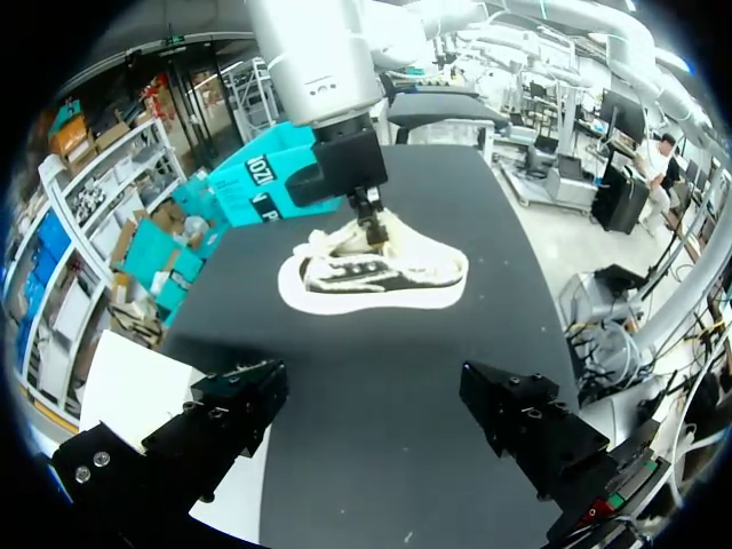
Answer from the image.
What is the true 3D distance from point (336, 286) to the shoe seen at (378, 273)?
The distance is about 5.6 centimetres.
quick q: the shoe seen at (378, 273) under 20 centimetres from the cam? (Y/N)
N
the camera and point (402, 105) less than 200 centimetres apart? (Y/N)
Y
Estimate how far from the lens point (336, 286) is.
Close to 28.9 centimetres.
